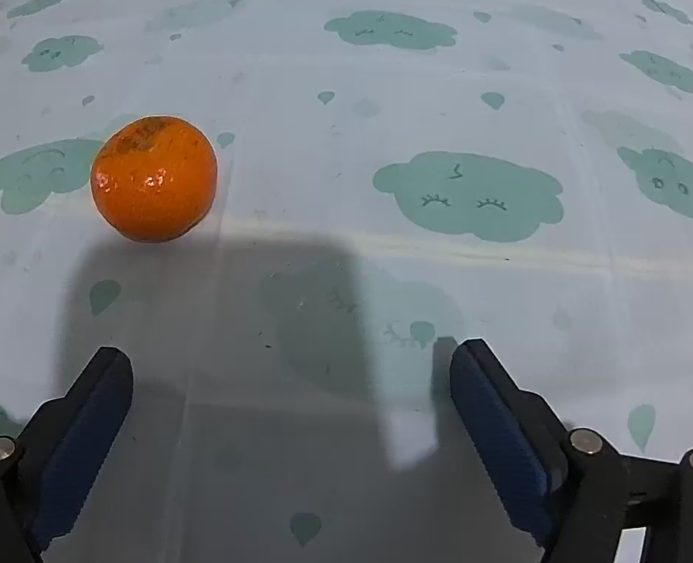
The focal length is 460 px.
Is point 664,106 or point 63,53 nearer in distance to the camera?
point 664,106

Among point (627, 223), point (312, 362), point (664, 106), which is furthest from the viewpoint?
point (664, 106)

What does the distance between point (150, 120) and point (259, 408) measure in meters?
0.096

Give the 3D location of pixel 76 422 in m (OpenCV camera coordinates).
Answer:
(-0.050, 0.029, 0.074)

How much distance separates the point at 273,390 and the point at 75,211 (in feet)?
0.342

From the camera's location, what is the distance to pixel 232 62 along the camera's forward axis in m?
0.206

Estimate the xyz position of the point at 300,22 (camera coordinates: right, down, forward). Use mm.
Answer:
(-23, -144, 229)

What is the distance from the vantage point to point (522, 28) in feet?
0.768

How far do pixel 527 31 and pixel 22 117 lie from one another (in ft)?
0.964

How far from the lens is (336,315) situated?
0.133m

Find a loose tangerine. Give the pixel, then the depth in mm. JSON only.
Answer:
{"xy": [153, 177], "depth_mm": 124}

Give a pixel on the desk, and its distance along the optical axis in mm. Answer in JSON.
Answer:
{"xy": [445, 78], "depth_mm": 199}

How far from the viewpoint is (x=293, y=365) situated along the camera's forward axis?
12.4cm

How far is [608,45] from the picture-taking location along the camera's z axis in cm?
23.2

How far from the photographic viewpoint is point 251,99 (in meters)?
0.187

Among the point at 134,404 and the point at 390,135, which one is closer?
the point at 134,404

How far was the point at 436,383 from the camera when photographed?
4.79 inches

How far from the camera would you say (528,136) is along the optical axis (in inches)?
7.00

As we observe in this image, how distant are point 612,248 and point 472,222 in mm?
55
